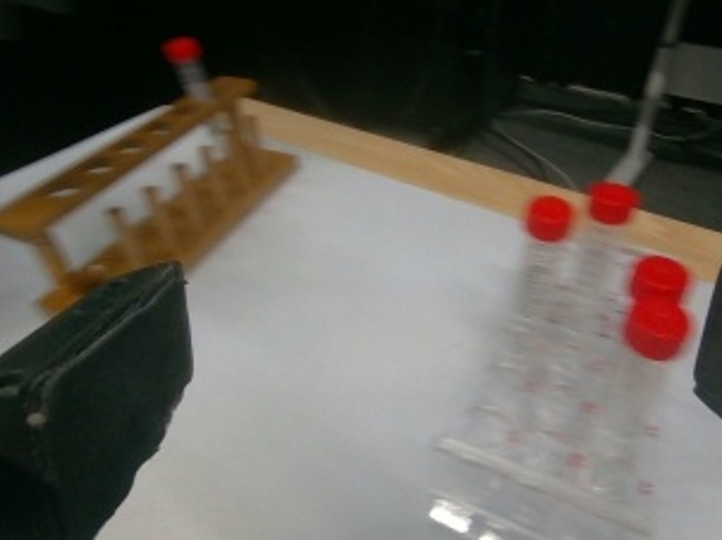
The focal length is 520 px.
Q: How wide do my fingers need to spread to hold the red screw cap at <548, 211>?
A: 1.7 centimetres
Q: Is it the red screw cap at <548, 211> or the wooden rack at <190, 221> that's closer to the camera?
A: the red screw cap
